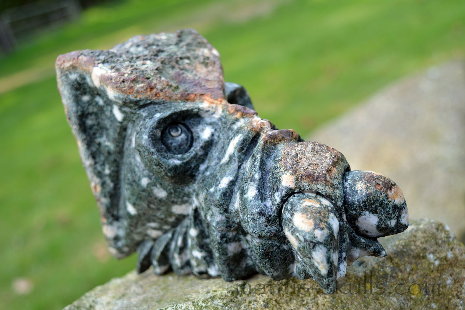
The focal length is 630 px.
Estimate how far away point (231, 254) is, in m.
0.277
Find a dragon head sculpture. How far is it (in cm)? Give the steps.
Position in the image: (215, 169)
Opposite edges: (58, 83), (382, 256)
Apparent size = √((382 - 58)² + (256 - 83)²) = 367 px
Physical size ≈ 16.5 cm
Distance from the camera = focal length · physical size / apparent size = 630 · 16.5 / 367 = 28.3 cm
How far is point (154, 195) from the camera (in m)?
0.296
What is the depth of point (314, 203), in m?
0.241
